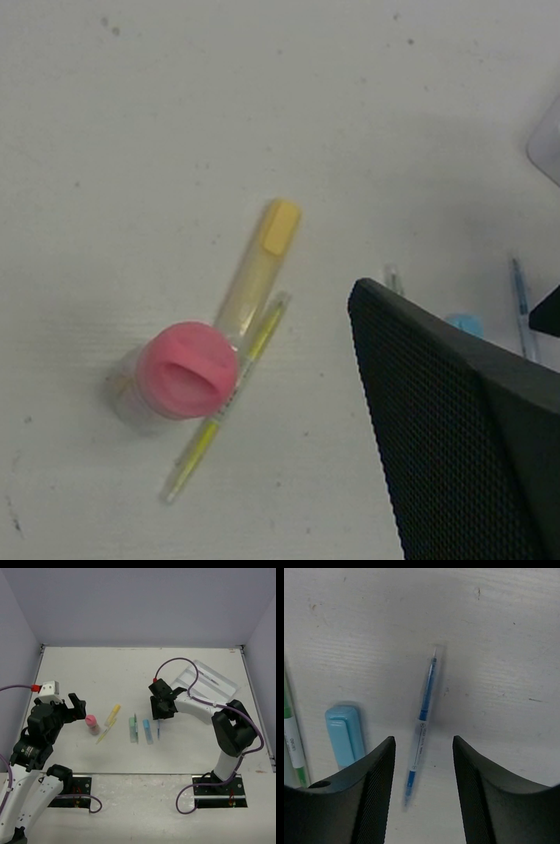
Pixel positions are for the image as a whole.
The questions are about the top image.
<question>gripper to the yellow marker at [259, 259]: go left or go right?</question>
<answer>Right</answer>
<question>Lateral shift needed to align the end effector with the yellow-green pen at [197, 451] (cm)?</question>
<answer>1.1 cm right</answer>
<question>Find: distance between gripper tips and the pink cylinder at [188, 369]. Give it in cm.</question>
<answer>11.3 cm</answer>
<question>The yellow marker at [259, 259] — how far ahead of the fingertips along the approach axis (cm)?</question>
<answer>17.5 cm</answer>
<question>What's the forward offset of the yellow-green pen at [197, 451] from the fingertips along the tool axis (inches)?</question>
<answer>2.4 in</answer>
